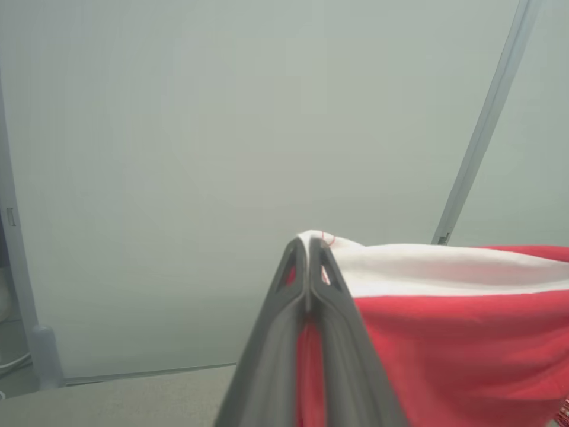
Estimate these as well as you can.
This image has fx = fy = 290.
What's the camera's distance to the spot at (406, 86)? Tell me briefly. The spot at (406, 86) sits about 56.8cm away.
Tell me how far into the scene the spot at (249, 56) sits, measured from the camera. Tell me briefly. The spot at (249, 56) sits about 47.2cm away.
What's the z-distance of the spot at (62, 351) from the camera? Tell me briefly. The camera is 61.4cm from the spot at (62, 351).
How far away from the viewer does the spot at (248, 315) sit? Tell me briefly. Around 70.2cm.
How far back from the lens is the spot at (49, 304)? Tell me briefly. 55.5cm from the camera.
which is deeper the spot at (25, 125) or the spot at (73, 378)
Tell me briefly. The spot at (73, 378) is the farther one.
